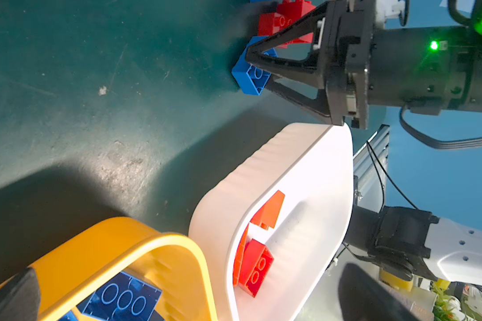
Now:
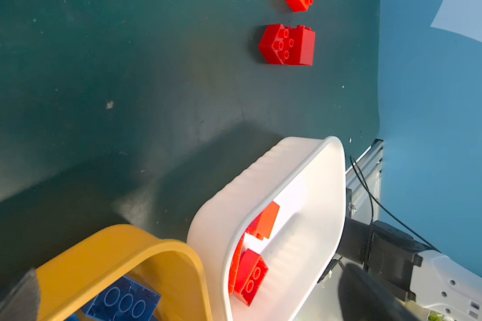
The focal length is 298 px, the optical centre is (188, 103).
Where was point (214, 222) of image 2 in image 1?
[216, 213]
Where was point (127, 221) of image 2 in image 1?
[125, 213]
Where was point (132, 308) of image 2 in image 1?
[132, 305]
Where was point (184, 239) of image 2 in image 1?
[186, 232]
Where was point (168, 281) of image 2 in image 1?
[169, 276]
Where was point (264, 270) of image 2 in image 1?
[269, 260]
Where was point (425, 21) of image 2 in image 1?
[435, 3]
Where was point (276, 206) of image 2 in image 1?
[281, 195]
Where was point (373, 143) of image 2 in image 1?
[379, 128]
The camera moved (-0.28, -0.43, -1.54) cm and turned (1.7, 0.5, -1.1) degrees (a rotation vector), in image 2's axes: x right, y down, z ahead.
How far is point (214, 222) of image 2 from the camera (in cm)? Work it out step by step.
Same point in image 1: (216, 213)
Lens distortion: small, but non-square pixels can throw off triangulation
Depth by eye ≈ 27.9 cm
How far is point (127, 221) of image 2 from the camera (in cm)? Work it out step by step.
Same point in image 1: (125, 213)
Lens distortion: small, but non-square pixels can throw off triangulation
Depth by eye ≈ 24.8 cm
